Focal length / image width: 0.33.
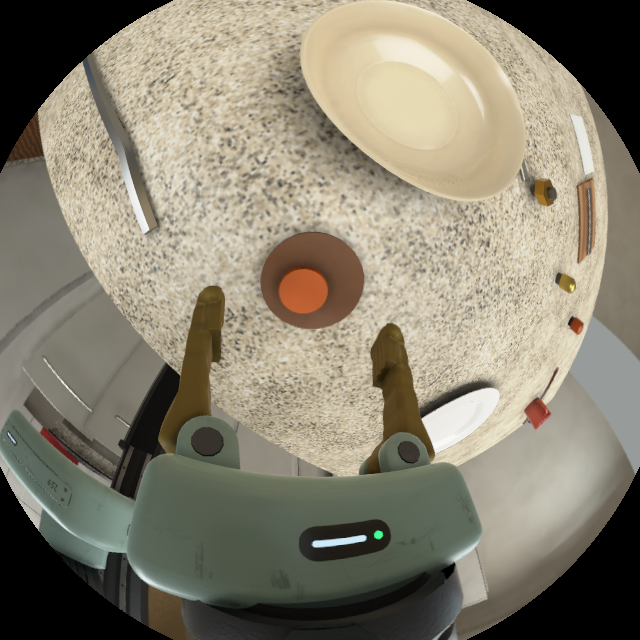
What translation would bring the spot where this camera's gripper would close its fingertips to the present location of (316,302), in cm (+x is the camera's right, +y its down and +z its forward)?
(0.8, -1.7, 4.3)

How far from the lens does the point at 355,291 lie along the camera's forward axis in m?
0.185

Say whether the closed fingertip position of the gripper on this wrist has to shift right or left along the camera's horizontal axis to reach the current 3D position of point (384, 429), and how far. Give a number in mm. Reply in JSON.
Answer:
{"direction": "right", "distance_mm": 40}

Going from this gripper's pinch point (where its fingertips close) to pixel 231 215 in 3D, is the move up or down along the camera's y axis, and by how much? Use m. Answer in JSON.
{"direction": "up", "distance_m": 0.086}

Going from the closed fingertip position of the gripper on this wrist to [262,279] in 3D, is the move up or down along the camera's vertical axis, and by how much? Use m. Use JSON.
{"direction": "up", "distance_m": 0.036}

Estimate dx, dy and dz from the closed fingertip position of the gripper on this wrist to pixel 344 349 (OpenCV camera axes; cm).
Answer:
(3.7, 3.0, 9.1)

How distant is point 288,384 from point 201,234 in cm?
19.1

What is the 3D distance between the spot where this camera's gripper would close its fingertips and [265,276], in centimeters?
6.3

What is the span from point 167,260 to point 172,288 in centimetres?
2.9

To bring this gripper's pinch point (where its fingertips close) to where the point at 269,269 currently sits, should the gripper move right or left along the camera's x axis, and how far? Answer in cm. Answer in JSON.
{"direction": "left", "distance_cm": 3.1}

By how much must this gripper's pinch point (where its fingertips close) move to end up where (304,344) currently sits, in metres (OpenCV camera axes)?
(-0.006, 0.023, 0.083)

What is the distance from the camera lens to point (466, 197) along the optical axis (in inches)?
3.87

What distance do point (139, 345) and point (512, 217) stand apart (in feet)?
4.524

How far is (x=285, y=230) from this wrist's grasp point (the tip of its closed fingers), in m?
0.079

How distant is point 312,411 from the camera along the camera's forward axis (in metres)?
0.284

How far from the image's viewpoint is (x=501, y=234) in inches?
6.42

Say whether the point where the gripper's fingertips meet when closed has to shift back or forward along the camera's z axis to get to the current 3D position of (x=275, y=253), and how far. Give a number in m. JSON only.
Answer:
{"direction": "forward", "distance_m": 0.026}

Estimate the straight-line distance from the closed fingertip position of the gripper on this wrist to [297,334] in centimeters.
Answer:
7.8

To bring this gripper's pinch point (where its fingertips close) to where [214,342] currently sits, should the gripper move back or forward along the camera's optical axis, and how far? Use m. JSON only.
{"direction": "back", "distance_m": 0.044}

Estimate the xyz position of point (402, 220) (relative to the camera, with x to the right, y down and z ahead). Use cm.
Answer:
(7.1, -8.5, 15.8)
